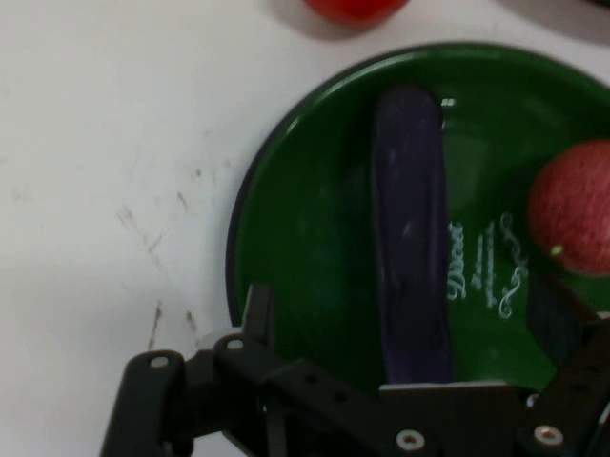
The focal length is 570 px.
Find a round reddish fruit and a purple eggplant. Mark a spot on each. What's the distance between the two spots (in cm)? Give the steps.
Round reddish fruit: at (572, 205), depth ≈ 25.5 cm
Purple eggplant: at (413, 238), depth ≈ 25.9 cm
Difference in the image plane ≈ 7.0 cm
Depth difference = 25.9 - 25.5 = 0.4 cm
Distance = √(difference in the image plane² + depth difference²) = √(7.0² + 0.4²) = 7.0 cm
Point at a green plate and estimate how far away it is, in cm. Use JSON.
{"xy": [315, 220], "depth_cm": 28.8}
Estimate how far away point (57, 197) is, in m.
0.295
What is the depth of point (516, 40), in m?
0.326
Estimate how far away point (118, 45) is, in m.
0.315
